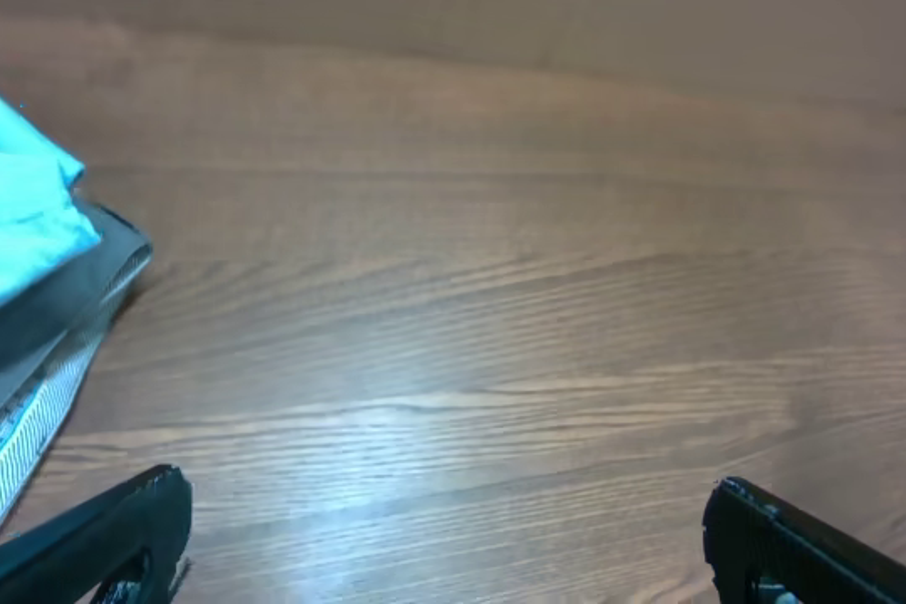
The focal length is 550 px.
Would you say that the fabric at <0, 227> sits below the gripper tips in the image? No.
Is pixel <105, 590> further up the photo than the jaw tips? No.
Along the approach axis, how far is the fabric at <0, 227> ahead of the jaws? 15.5 cm more.
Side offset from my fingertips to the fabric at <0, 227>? About 19.6 cm to the left, I think.
